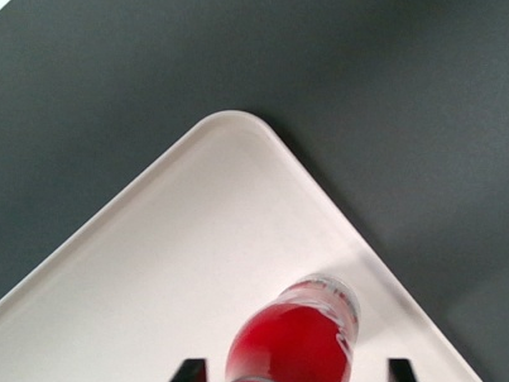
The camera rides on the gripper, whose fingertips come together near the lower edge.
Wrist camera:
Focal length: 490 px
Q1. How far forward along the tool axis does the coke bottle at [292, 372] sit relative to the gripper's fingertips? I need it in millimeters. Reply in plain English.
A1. Ignoring sideways offset, the coke bottle at [292, 372] is ahead of the fingertips along the gripper's pointing direction by 12 mm.

